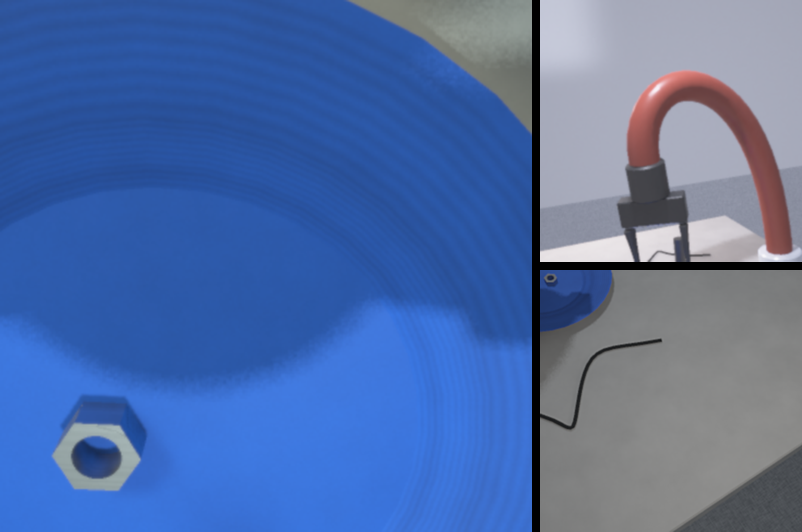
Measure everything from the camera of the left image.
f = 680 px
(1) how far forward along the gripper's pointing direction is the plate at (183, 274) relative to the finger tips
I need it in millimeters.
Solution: 54 mm
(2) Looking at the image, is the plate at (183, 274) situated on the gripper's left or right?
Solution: Left
